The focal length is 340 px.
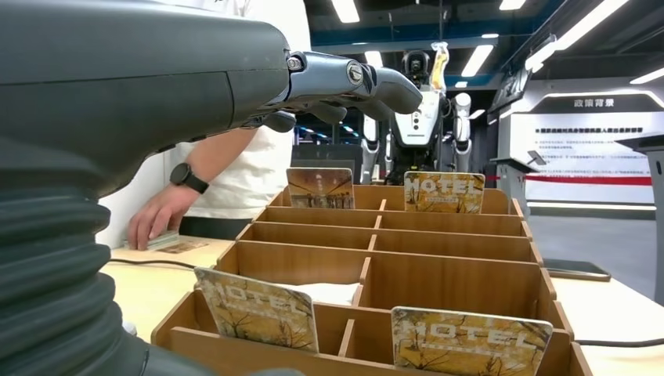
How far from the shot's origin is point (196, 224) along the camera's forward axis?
0.698 m

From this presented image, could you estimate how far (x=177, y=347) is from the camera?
167 mm

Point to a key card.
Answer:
(258, 308)

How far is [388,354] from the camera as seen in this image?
0.162m
